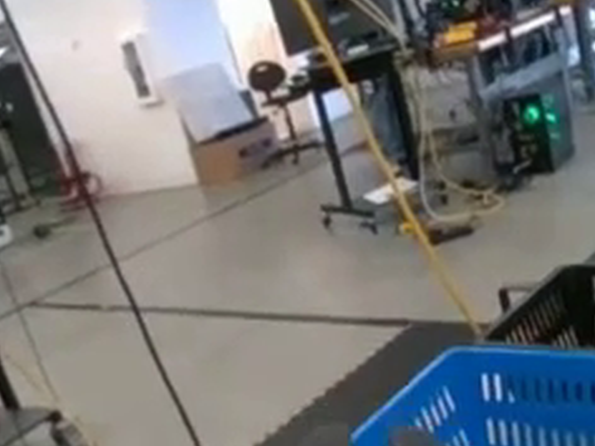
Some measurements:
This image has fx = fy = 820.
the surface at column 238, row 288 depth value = 4.34 m
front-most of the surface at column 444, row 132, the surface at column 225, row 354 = The surface at column 225, row 354
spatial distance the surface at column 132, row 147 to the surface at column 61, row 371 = 2.79 m
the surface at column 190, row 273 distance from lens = 4.91 m
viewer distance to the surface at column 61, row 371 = 3.84 m
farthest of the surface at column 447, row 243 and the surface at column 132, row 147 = The surface at column 132, row 147
